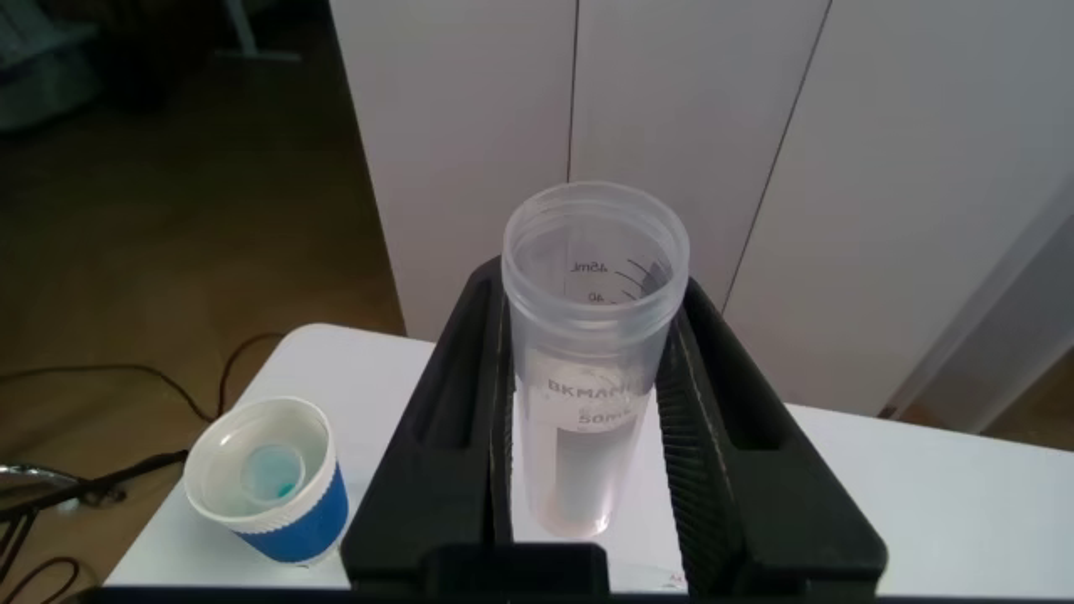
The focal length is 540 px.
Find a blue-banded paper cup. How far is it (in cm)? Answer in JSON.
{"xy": [262, 479], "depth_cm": 29.0}
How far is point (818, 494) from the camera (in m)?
0.070
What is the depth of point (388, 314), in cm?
154.1
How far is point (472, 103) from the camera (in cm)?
99.2
